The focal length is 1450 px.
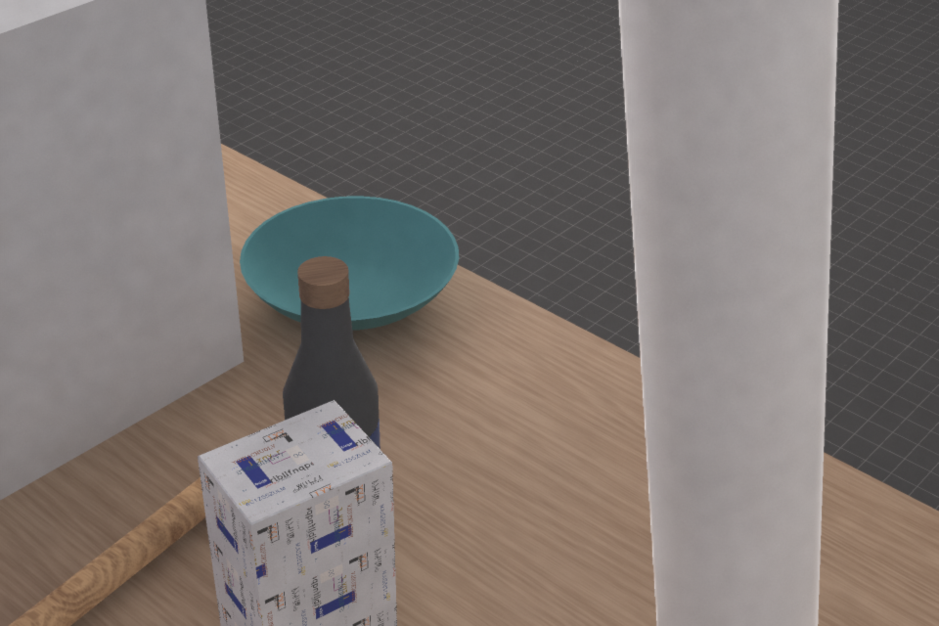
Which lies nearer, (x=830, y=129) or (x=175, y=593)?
(x=830, y=129)

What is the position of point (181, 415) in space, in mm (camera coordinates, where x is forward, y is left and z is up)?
(1103, 219, -78)

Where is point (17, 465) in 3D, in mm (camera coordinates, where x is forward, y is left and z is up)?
(1025, 320, -108)

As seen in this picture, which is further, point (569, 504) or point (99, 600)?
point (569, 504)

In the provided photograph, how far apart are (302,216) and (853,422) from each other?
44.60 inches

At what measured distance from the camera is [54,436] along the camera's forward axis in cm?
103.9

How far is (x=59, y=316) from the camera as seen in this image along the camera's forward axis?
0.995 metres

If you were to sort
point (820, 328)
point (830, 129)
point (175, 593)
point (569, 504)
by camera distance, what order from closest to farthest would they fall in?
point (830, 129)
point (820, 328)
point (175, 593)
point (569, 504)

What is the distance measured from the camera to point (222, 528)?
32.11 inches

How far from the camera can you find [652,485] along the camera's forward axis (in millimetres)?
518

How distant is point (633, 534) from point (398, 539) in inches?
6.42

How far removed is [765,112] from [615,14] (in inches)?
113.20

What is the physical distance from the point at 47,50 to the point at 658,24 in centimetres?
59.2

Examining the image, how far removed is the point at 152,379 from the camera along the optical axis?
1.088m

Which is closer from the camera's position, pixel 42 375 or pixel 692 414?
pixel 692 414

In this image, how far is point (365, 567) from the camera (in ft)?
2.758

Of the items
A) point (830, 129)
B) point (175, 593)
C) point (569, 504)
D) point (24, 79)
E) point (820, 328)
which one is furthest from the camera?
point (569, 504)

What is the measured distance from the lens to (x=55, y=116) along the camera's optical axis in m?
0.921

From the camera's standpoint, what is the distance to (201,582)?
96.7cm

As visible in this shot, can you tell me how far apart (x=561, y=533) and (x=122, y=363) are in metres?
0.342

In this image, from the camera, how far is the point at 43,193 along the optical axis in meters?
0.940

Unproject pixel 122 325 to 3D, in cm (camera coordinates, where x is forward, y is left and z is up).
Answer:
(104.2, 24.9, -0.9)

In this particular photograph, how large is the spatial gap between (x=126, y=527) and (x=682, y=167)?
685 mm
